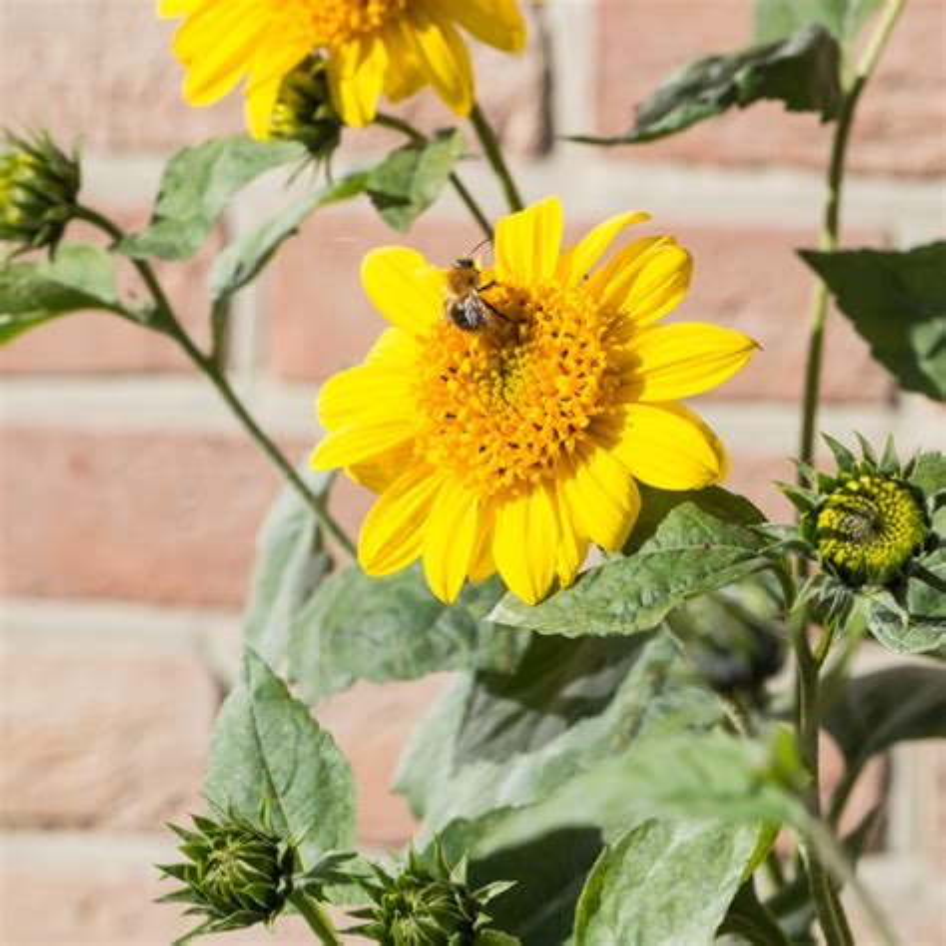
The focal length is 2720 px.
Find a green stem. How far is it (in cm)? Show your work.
Position in the image: (220, 384)
Edge pixels: (88, 208), (352, 555)
Size in the image = √((352 − 88)² + (555 − 208)²) = 436 px
True size ≈ 9.1 cm
Depth = focal length × true size / size in the image = 2720 × 9.1 / 436 = 56.8 cm
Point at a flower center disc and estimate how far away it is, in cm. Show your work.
Position in the image: (515, 386)
Edge pixels: (438, 468), (597, 304)
Size in the image = √((597 − 438)² + (468 − 304)²) = 228 px
True size ≈ 3.8 cm
Depth = focal length × true size / size in the image = 2720 × 3.8 / 228 = 45.3 cm
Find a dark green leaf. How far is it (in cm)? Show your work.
Position in the image: (547, 723)
Edge pixels: (396, 783), (687, 667)
Size in the image = √((687 − 396)² + (783 − 667)²) = 313 px
True size ≈ 6.3 cm
Depth = focal length × true size / size in the image = 2720 × 6.3 / 313 = 54.7 cm
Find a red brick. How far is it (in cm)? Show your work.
Position in the image: (717, 296)
Edge pixels: (268, 284), (849, 326)
Size in the image = √((849 − 268)² + (326 − 284)²) = 583 px
True size ≈ 17.6 cm
Depth = focal length × true size / size in the image = 2720 × 17.6 / 583 = 82.1 cm
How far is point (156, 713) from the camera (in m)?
0.855
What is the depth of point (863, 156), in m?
0.819
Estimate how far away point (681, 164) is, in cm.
81.4
